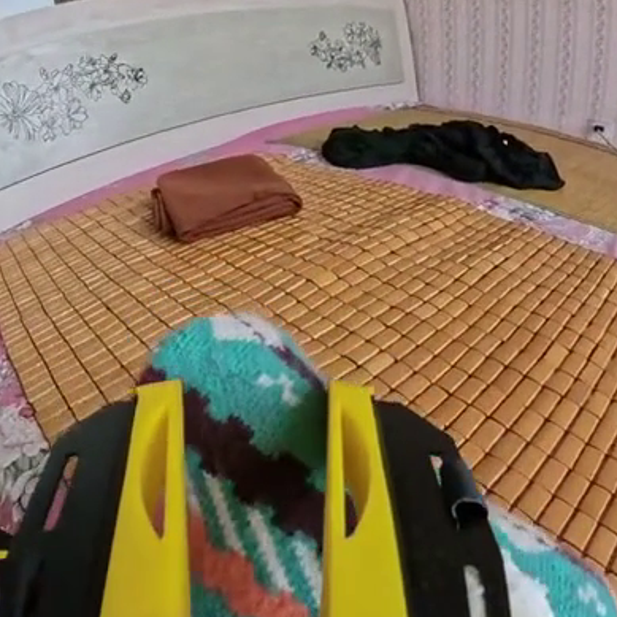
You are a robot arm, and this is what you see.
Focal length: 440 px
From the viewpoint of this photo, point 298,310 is 57.9 centimeters away.
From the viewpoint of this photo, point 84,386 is 46.5 centimeters away.
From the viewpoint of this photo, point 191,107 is 127.4 centimeters away.
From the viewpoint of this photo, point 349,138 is 117.9 centimeters away.
